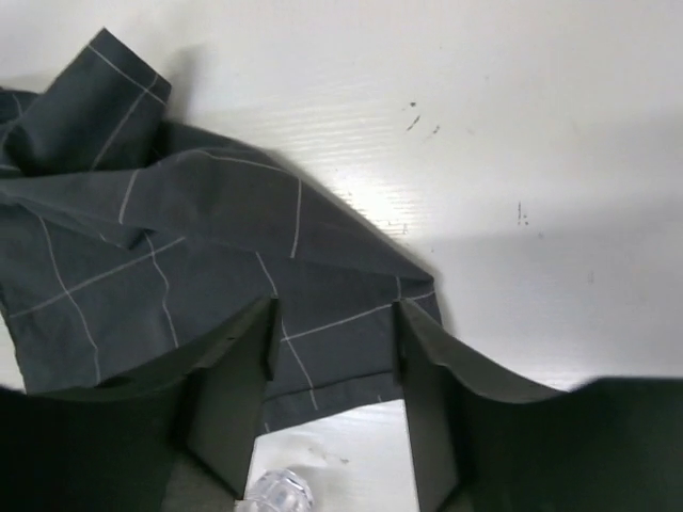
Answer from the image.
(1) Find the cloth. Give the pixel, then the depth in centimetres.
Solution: x=161, y=245, 31.8 cm
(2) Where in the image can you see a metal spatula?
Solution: I can't tell, because I don't see any metal spatula.
